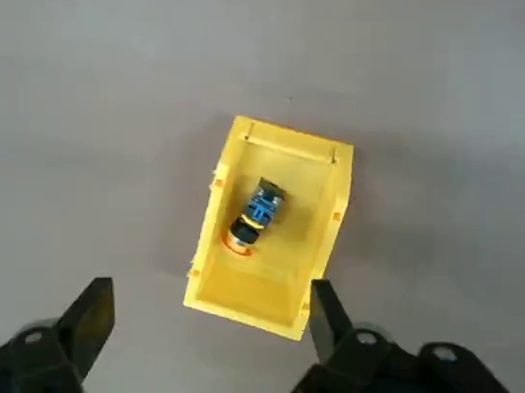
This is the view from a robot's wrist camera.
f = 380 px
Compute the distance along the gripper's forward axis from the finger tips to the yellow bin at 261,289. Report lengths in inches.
9 in
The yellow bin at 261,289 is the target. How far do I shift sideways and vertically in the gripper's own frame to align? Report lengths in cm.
Right by 3 cm, down by 11 cm
